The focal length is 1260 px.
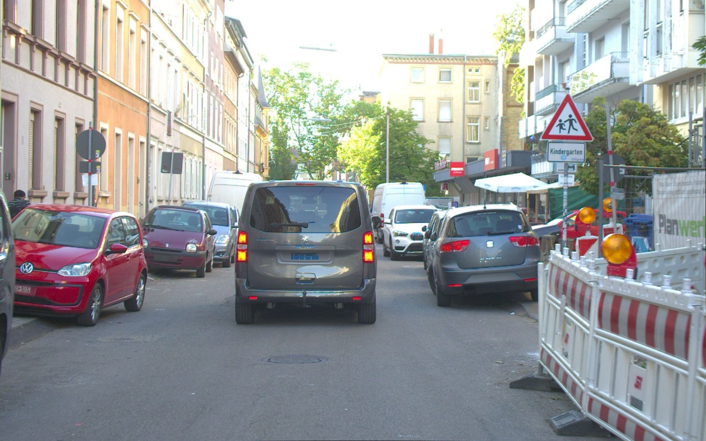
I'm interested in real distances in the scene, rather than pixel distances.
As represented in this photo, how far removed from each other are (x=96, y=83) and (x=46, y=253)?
684 inches

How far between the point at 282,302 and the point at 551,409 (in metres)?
6.08

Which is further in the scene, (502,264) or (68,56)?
(68,56)

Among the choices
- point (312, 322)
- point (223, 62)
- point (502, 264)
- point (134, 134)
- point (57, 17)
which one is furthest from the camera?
point (223, 62)

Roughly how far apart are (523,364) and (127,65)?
27.0 meters

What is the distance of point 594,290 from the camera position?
9.13m

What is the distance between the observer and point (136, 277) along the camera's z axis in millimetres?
17679

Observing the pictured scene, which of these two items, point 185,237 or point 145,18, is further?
point 145,18

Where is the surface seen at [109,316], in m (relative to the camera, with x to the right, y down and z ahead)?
(-3.13, 1.29, 16.30)

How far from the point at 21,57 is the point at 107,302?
10.3 metres

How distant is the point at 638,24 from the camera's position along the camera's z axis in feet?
147

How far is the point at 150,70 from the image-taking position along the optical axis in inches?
1667

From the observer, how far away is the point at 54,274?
15.8 meters

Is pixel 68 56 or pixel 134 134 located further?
pixel 134 134

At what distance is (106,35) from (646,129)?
15.5 m

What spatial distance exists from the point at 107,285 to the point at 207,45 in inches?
1737

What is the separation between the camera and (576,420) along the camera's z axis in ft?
29.0

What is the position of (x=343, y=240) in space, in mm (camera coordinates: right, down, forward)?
(-85, 301, 15681)

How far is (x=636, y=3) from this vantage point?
140 ft

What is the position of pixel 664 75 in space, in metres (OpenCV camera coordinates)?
(9.18, -4.08, 36.83)

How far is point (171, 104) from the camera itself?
158 ft

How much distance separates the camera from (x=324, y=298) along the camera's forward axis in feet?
51.0

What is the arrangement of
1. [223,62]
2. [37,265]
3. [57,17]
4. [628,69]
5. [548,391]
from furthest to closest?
[223,62], [628,69], [57,17], [37,265], [548,391]
